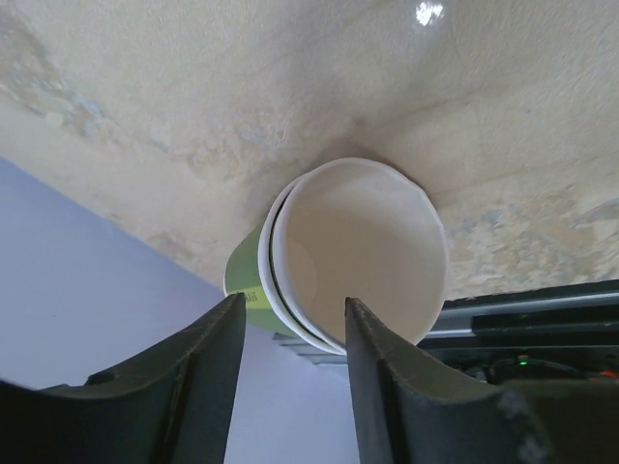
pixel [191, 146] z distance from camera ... 22.1 cm
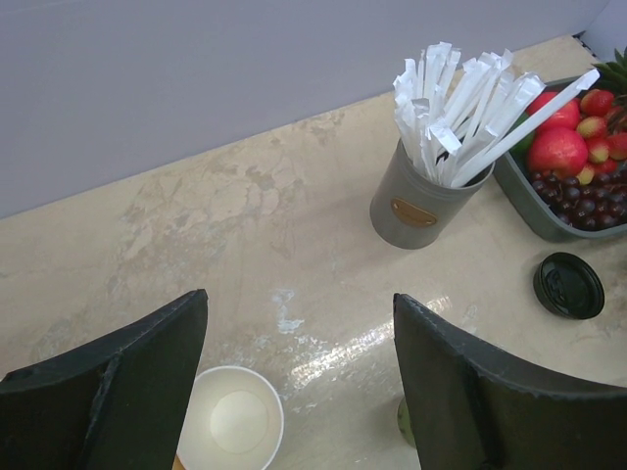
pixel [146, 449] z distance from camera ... 9.5 cm
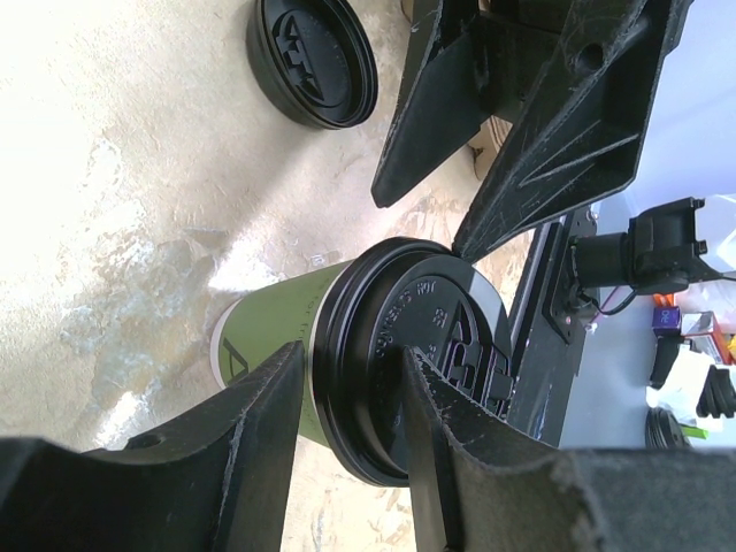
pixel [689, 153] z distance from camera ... 68.5 cm
